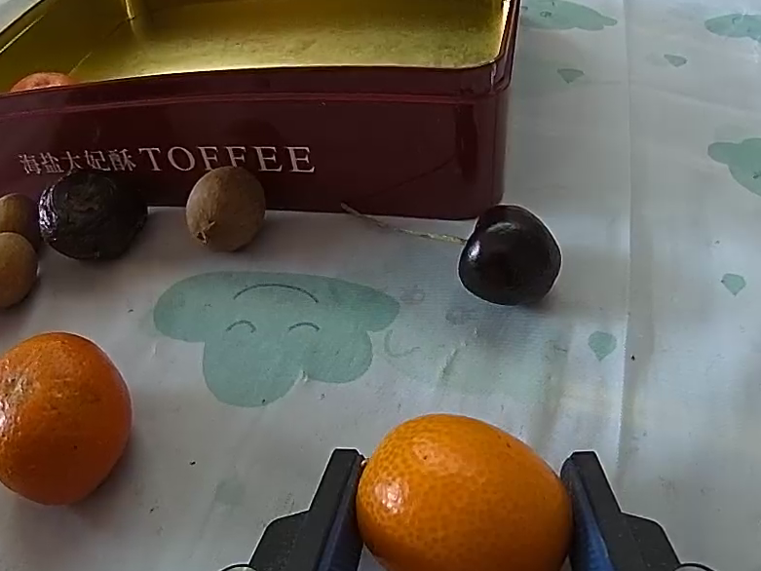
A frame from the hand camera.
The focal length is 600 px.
Comparing closeness to the camera, which of these claims is accurate: the small orange located at (463, 513) is nearer or the dark cherry located at (512, 257) is nearer?
A: the dark cherry is nearer
B: the small orange is nearer
B
In photo terms, if a rope tied to the dark cherry located at (512, 257) is pulled rightwards, does the dark cherry located at (512, 257) move toward the centre or away from the centre?
A: away from the centre
B: toward the centre
A
With one ping from a sonar on the camera, would it pick up the echo off the dark cherry located at (512, 257) before the one off the small orange located at (463, 513)?
A: yes
B: no
B
If the gripper ignored the item closer to the image's bottom edge, which of the dark cherry located at (512, 257) or the small orange located at (463, 513) would it pick?
A: the dark cherry
B: the small orange
A
